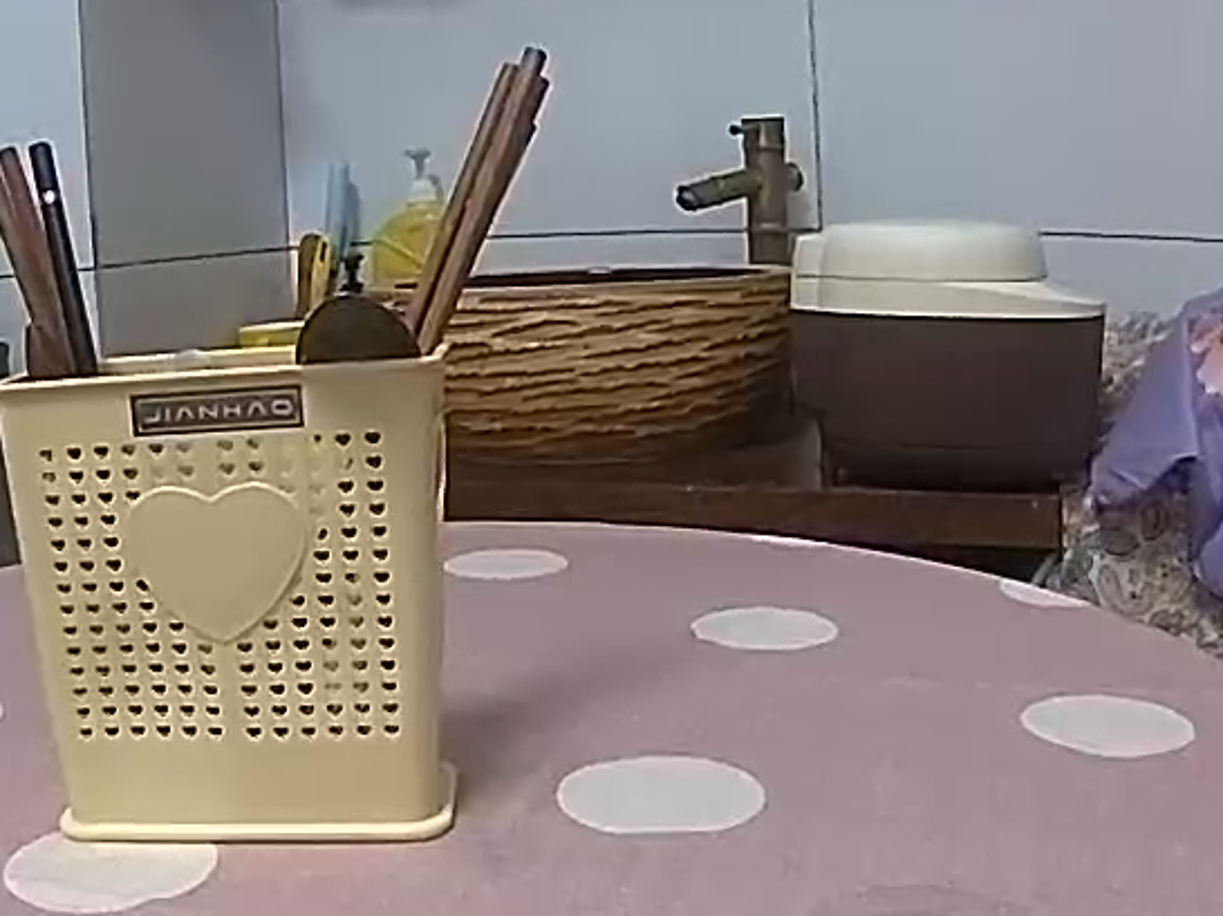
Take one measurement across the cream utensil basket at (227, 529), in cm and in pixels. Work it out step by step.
Physical size: about 13.2 cm
Edge pixels: (30, 602), (440, 593)
Size in the image = sqrt((440 - 30)^2 + (602 - 593)^2) = 410 px
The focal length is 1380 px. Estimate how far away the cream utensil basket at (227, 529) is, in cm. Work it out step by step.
Distance from the camera = focal length * physical size / size in the image = 1380 * 13.2 / 410 = 44.4 cm
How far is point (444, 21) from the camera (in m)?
1.421
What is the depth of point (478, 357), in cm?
105.9
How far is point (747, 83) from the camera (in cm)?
133.6
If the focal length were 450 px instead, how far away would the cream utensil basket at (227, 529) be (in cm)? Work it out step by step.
Distance from the camera = focal length * physical size / size in the image = 450 * 13.2 / 410 = 14.5 cm
